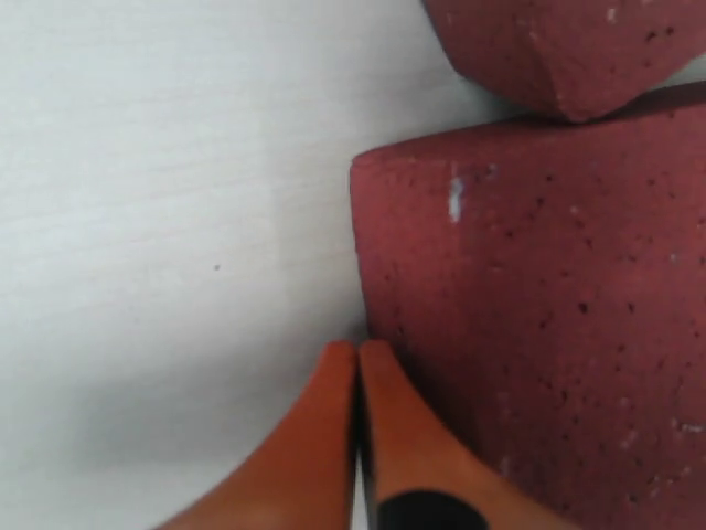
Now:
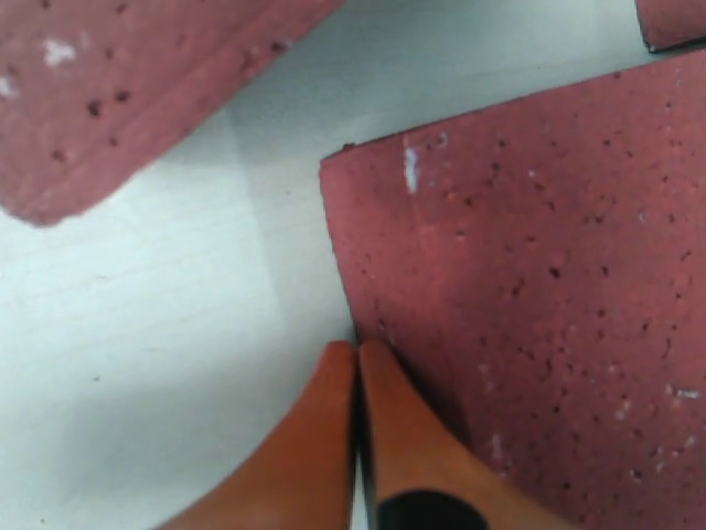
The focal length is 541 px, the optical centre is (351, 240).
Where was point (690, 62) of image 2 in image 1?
out of view
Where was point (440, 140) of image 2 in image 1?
moved
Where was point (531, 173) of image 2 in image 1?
moved
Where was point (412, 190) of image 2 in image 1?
moved
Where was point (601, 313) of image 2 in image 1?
moved
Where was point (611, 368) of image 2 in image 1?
moved
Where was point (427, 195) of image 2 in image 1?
moved
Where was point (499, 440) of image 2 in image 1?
moved
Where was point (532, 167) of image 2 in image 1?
moved
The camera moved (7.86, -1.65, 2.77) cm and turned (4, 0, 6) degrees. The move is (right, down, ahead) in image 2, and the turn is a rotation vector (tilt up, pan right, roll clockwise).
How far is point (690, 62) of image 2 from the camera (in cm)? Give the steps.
Same point in image 1: out of view, so can't triangulate
Depth ≈ 10.1 cm
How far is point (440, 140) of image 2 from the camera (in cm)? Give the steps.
Same point in image 1: it moved, so can't triangulate
Depth ≈ 8.7 cm
